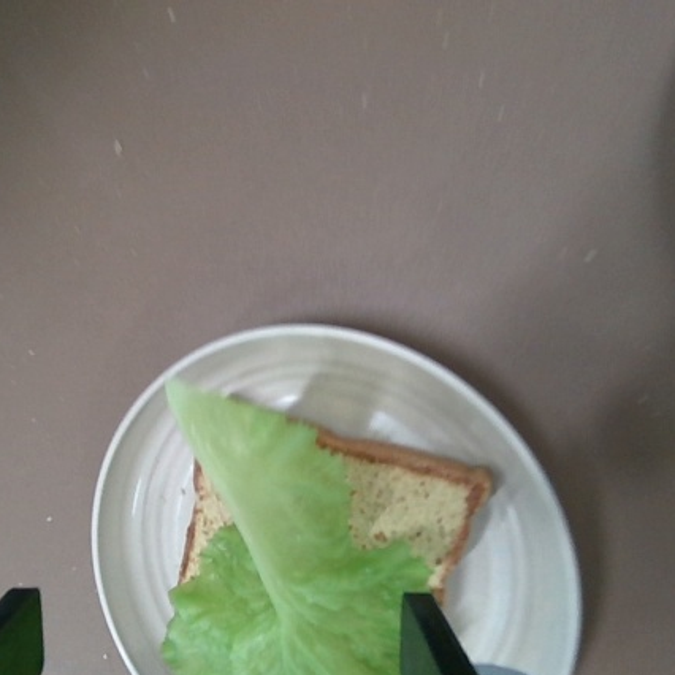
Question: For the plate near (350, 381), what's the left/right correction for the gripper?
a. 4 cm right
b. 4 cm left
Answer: a. 4 cm right

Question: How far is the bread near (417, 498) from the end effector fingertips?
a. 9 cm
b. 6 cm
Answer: a. 9 cm

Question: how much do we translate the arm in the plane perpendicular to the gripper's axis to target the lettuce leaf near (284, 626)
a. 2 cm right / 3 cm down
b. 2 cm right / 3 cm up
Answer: a. 2 cm right / 3 cm down

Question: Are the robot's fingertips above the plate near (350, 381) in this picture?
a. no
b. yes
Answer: a. no

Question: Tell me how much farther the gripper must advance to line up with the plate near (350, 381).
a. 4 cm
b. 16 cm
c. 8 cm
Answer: c. 8 cm

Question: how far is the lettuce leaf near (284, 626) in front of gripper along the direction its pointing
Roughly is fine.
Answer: 5 cm

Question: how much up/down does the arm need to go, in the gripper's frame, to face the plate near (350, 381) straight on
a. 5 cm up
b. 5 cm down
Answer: a. 5 cm up

